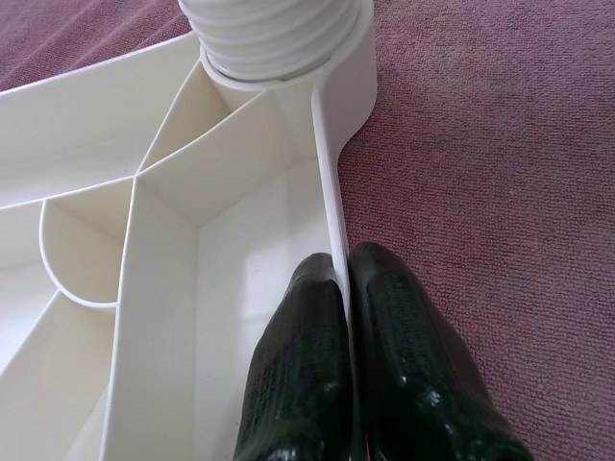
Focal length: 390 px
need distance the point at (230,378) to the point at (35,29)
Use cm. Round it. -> Approximately 26 cm
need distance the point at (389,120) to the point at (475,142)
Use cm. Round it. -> Approximately 3 cm
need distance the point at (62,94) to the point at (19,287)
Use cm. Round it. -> Approximately 9 cm
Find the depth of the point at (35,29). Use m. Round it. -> Approximately 0.24 m
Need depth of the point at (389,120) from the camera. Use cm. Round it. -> Approximately 14 cm
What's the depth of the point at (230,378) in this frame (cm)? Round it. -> Approximately 12 cm
